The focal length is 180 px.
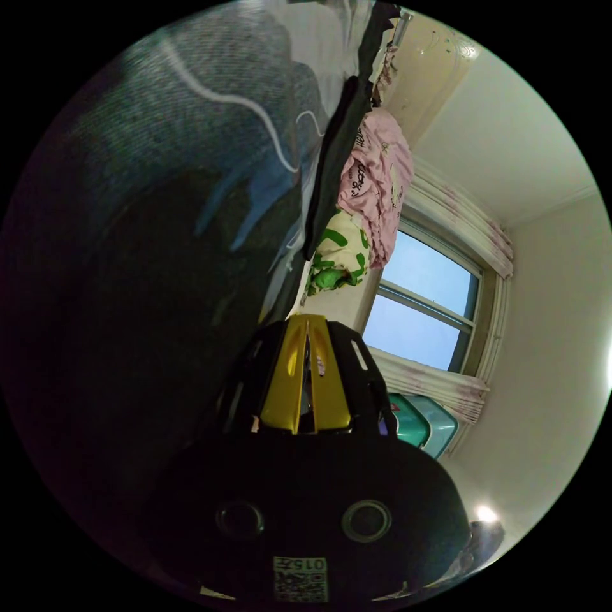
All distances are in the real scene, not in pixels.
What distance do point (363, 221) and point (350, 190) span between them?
0.628 ft

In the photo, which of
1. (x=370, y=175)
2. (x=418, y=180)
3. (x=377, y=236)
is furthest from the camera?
(x=418, y=180)

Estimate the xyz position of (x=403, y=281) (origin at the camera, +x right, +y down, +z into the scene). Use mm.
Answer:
(1041, -329, 1777)

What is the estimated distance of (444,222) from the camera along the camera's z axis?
141.0cm

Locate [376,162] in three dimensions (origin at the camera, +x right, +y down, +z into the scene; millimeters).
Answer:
(291, -632, 568)

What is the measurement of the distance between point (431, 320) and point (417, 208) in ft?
4.01

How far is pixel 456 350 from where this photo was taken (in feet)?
5.67

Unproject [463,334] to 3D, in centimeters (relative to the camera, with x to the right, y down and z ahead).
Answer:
(194.7, 28.5, 172.8)

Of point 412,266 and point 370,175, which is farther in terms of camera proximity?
point 412,266

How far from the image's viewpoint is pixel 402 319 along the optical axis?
5.710ft

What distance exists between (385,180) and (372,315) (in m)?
1.27

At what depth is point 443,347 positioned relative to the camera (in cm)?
173.6

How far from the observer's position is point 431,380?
135.4 centimetres

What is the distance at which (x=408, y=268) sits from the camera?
5.864ft

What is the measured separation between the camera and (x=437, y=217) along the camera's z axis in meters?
1.41

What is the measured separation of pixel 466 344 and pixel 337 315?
5.856 ft

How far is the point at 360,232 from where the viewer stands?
804 millimetres

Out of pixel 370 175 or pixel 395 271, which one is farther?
pixel 395 271

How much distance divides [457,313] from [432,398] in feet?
3.77

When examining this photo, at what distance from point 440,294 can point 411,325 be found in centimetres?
57.6

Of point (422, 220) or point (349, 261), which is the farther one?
point (422, 220)

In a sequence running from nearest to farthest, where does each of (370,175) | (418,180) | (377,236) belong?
(370,175), (377,236), (418,180)

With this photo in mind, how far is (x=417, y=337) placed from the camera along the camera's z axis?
5.690 feet
